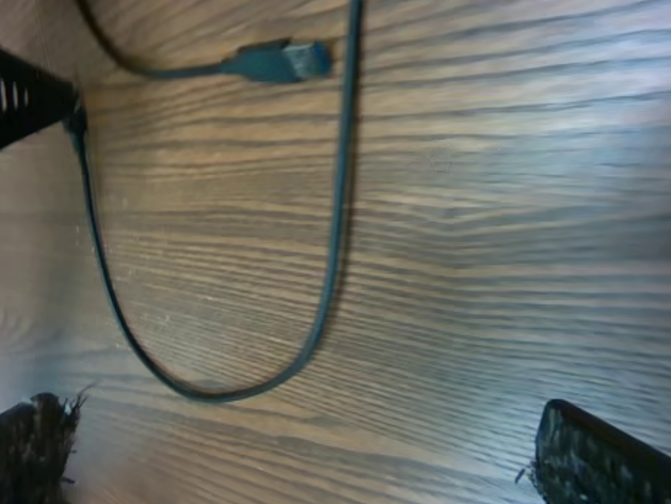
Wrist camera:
foreground pick, point 9,380 vs point 383,356 = Point 383,356.
3D distance between point 9,380 and point 149,252 = 32.1 centimetres.
depth to point 304,47 = 16.4 centimetres.
estimated depth of point 644,488 = 6.8 centimetres.
